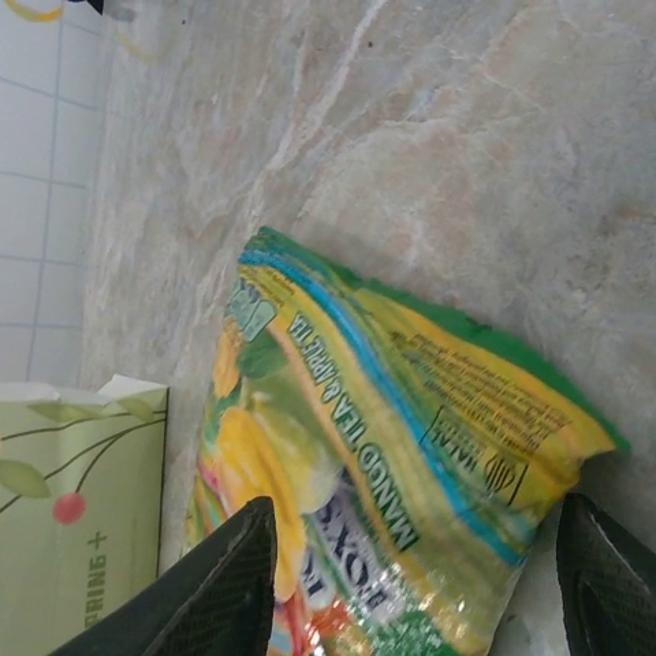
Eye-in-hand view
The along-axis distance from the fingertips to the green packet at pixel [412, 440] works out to 0.4 inches.
